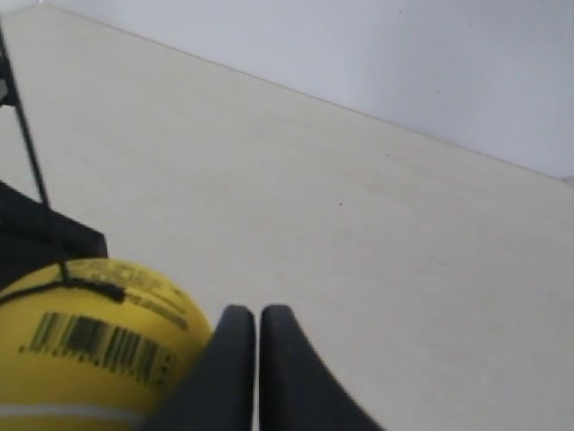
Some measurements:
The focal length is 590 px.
In this photo, of point [185, 136] and point [72, 383], the one closer to the camera is point [72, 383].
Ranking point [240, 124] and point [498, 8] by depth, the farther comes out as point [240, 124].
The z-distance from the camera to point [530, 393] is 33.9 cm.
The estimated depth of point [518, 66] from the camera is 46.7 cm.
The estimated depth of point [177, 405] from the camera is 8.0 cm.
